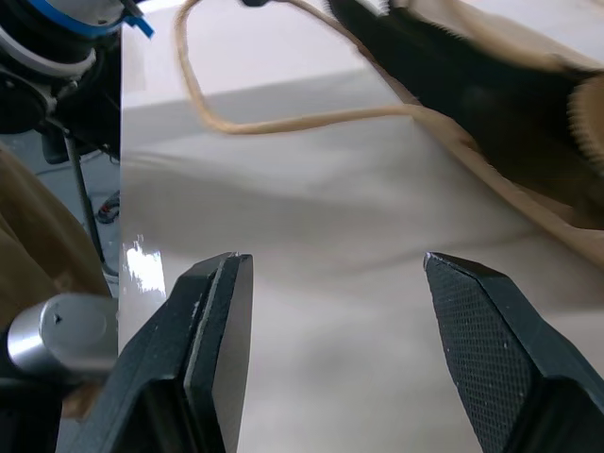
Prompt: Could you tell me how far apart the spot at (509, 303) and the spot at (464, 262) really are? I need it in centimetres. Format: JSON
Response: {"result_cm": 1.9}

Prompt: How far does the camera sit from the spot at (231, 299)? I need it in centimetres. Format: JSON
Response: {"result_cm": 7.0}

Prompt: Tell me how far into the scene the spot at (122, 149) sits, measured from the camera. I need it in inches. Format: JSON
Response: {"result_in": 12.8}

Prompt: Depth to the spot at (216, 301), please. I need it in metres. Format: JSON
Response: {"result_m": 0.069}

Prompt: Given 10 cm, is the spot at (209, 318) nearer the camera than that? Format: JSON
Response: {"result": true}

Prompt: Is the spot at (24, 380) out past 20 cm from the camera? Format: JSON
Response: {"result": true}

